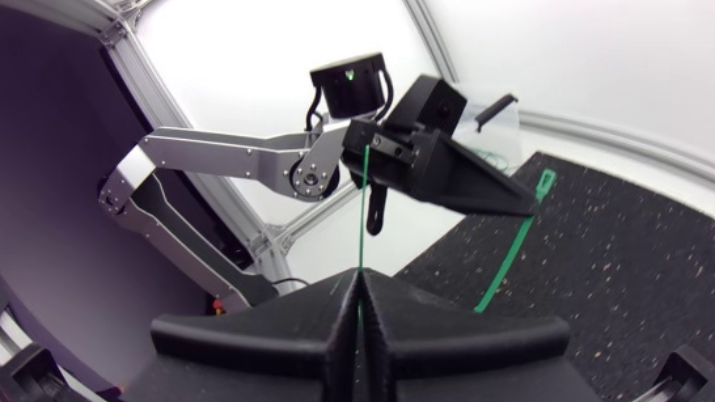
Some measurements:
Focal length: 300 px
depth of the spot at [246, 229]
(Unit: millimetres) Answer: 754
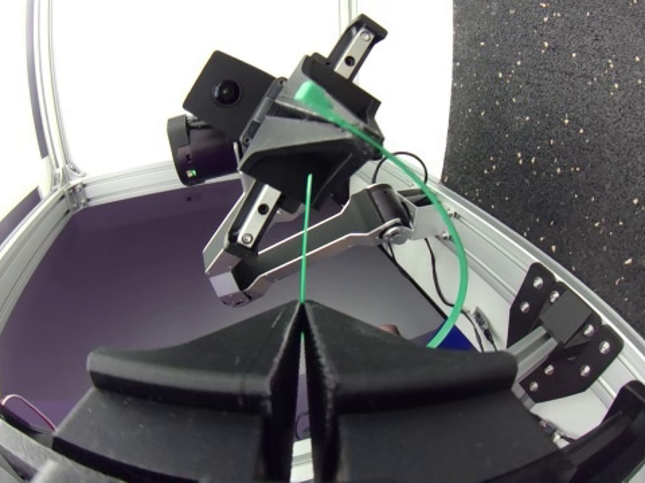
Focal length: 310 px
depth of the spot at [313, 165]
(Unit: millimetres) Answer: 143
